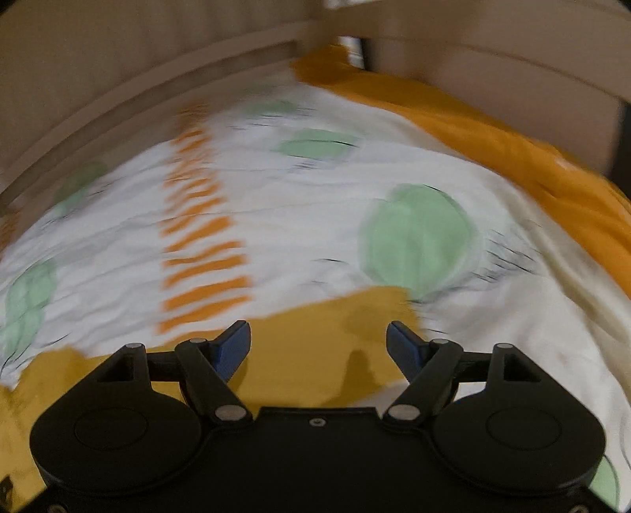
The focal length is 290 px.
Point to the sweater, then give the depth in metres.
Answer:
(315, 355), 0.214 metres

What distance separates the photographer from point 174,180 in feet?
1.470

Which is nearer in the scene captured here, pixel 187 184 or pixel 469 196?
pixel 469 196

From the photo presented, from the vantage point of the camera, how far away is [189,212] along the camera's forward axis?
1.237 feet

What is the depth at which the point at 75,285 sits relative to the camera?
33.8 centimetres

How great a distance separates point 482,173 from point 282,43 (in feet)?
3.110

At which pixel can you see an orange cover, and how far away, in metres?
(512, 150), 0.269 metres

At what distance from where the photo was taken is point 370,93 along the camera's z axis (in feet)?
1.822

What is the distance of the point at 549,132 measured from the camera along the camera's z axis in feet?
1.027

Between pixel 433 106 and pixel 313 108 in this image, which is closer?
pixel 433 106

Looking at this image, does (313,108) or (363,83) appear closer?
(313,108)

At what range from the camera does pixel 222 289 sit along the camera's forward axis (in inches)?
10.95

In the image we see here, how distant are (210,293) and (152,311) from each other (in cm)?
7.2

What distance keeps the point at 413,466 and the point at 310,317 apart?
7.91 inches

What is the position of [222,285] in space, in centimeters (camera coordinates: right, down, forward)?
(-9.6, 2.9, 28.1)

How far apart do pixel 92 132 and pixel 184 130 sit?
0.562m

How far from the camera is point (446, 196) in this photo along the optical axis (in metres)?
0.291

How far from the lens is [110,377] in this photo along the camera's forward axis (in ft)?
0.214

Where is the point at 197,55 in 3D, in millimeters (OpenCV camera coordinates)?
(-421, -704, 786)
